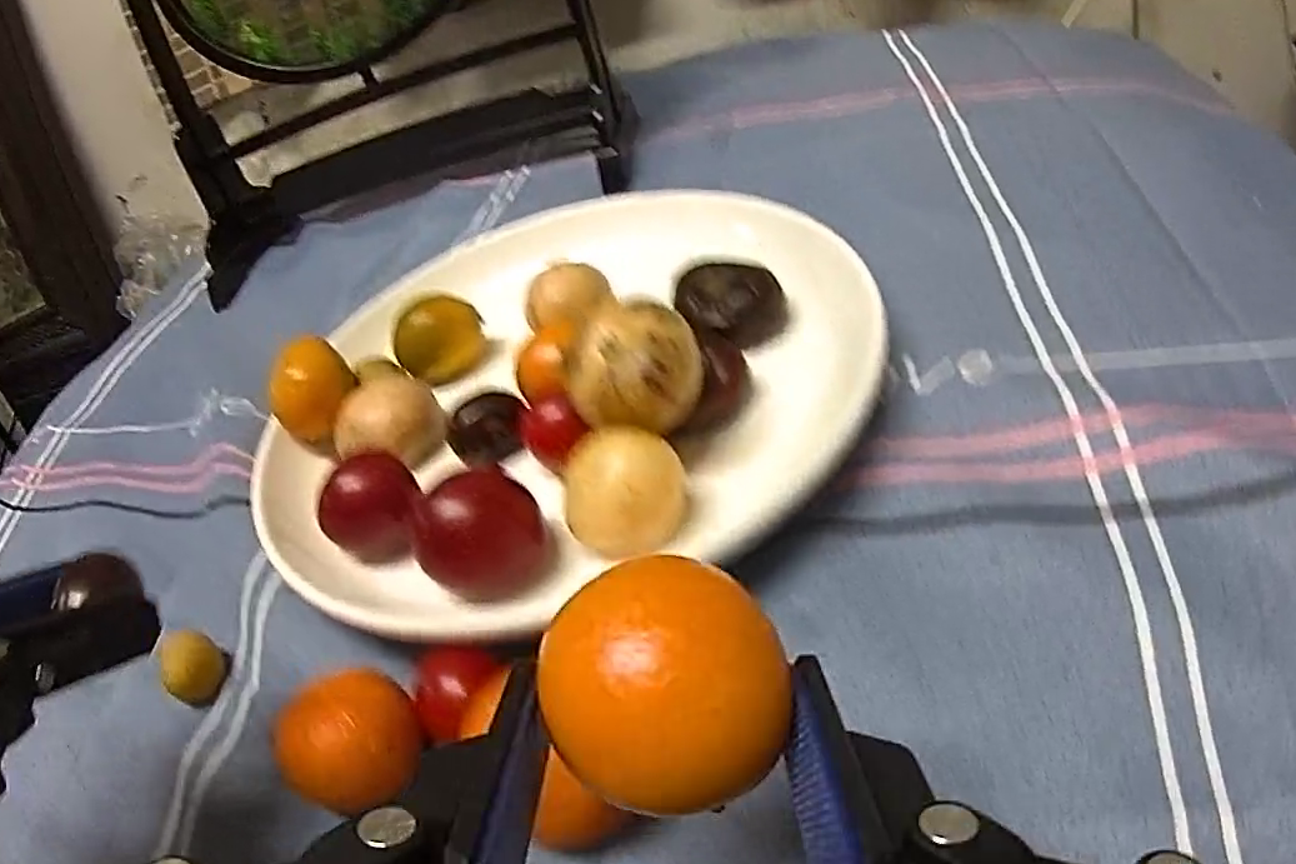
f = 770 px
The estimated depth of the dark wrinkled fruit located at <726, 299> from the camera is 0.294 m.
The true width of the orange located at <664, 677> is 0.035 m.
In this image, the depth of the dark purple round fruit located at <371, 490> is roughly 0.243 m.
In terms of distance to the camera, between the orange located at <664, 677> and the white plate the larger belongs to the white plate.
